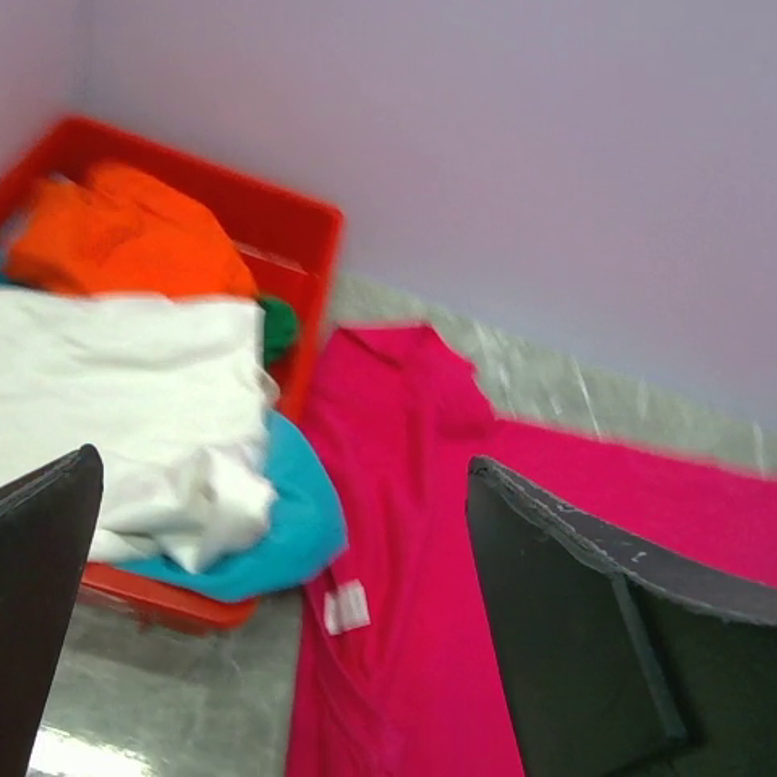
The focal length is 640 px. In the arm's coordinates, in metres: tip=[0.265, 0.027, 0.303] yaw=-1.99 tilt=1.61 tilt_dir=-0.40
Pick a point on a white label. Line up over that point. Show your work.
White label: pixel (347, 614)
Going straight down, the gripper lands at: (149, 749)
Error right in the picture ≈ 0.119 m
Error up in the picture ≈ 0.094 m
Picture right, in the arm's axes = (cos(yaw), sin(yaw)) = (cos(-1.99), sin(-1.99)) = (-0.407, -0.913)
Picture up, in the arm's axes = (-sin(yaw), cos(yaw)) = (0.913, -0.407)
Move = error right · picture right + error up · picture up = 0.119 · (-0.407, -0.913) + 0.094 · (0.913, -0.407) = (0.037, -0.147) m
Goal = tip + move = (0.265, 0.027) + (0.037, -0.147) = (0.302, -0.120) m
Distance to move = √(0.037² + (-0.147)²) = 0.152 m
Lined up to begin with (within 0.02 m)? 0.152 ≥ 0.02, so no
